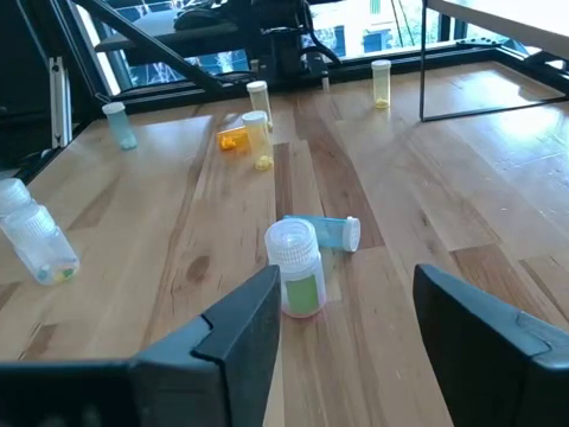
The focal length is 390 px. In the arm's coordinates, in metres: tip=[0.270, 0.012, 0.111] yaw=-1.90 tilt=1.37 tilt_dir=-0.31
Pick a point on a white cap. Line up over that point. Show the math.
White cap: at (7, 195)
Spot straight below the gripper: below the picture
Gap right in the picture: about -0.291 m
Gap up in the picture: about 0.209 m
Picture right, in the arm's axes = (cos(yaw), sin(yaw)) = (cos(-1.90), sin(-1.90)) = (-0.323, -0.946)
Picture up, in the arm's axes = (-sin(yaw), cos(yaw)) = (0.946, -0.323)
Move = gap right * picture right + gap up * picture up = -0.291 * (-0.323, -0.946) + 0.209 * (0.946, -0.323) = (0.292, 0.208) m
New position = tip + move = (0.270, 0.012) + (0.292, 0.208) = (0.562, 0.220) m
Length of the move = sqrt(0.292^2 + 0.208^2) = 0.359 m
Lined up to begin with (within 0.02 m)? 0.359 >= 0.02, so no
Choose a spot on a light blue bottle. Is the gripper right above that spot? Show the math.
Light blue bottle: at (337, 230)
Spot straight below the gripper: below the picture
Gap right in the picture: about -0.006 m
Gap up in the picture: about 0.166 m
Picture right, in the arm's axes = (cos(yaw), sin(yaw)) = (cos(-1.90), sin(-1.90)) = (-0.323, -0.946)
Picture up, in the arm's axes = (-sin(yaw), cos(yaw)) = (0.946, -0.323)
Move = gap right * picture right + gap up * picture up = -0.006 * (-0.323, -0.946) + 0.166 * (0.946, -0.323) = (0.159, -0.048) m
New position = tip + move = (0.270, 0.012) + (0.159, -0.048) = (0.429, -0.036) m
Length of the move = sqrt(0.159^2 + (-0.048)^2) = 0.166 m
Lined up (within 0.02 m)? 0.166 >= 0.02, so no
